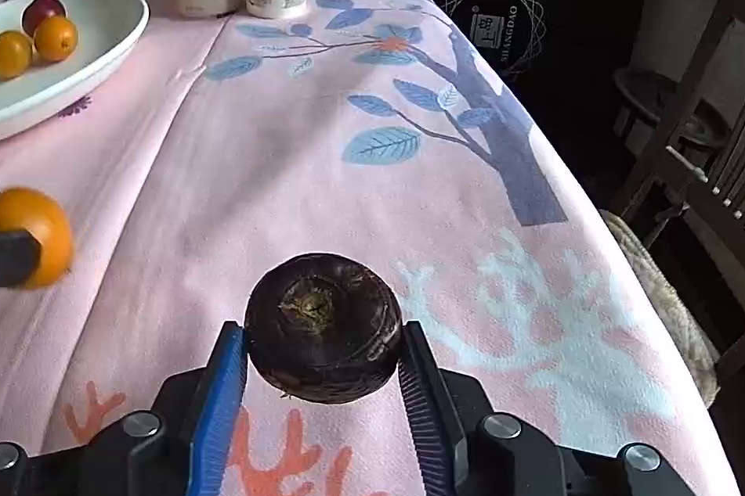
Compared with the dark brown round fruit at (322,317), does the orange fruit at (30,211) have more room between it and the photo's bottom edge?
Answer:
yes
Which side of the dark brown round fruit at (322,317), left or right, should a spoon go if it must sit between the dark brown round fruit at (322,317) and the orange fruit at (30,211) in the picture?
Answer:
left
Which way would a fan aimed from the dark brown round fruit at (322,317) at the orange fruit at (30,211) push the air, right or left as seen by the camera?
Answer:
left
